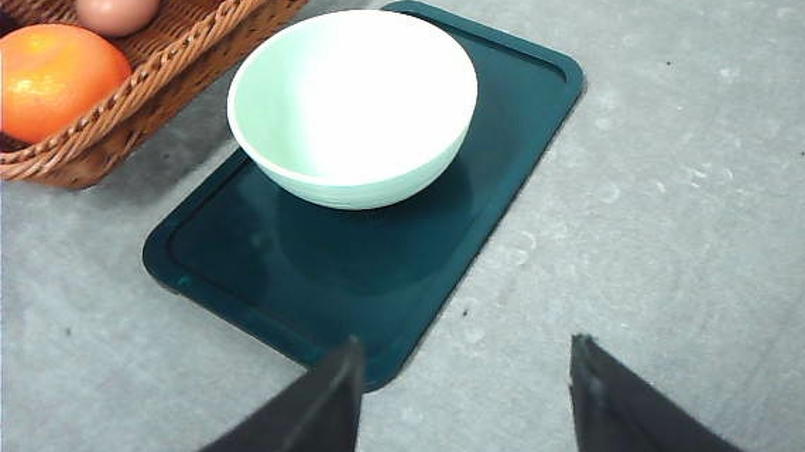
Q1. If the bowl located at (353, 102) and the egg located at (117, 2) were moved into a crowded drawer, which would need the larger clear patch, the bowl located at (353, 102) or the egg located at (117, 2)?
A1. The bowl

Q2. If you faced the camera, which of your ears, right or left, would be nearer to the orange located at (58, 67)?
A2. Right

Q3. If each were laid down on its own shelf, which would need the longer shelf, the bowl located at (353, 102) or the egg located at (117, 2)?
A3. The bowl

